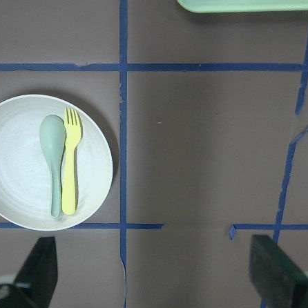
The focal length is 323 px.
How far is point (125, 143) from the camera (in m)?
0.46
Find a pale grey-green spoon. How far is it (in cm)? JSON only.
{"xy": [52, 159], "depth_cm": 44.8}
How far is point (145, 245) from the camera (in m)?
0.51
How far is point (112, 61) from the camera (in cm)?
42.3
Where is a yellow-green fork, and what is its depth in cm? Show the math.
Location: (69, 166)
Opposite edges: (70, 215), (73, 109)
Span in the image = sqrt((73 - 70)**2 + (215 - 109)**2) = 106 px
Real span ~ 15.5 cm
Distance = focal length * real span / span in the image = 323 * 15.5 / 106 = 47.2 cm
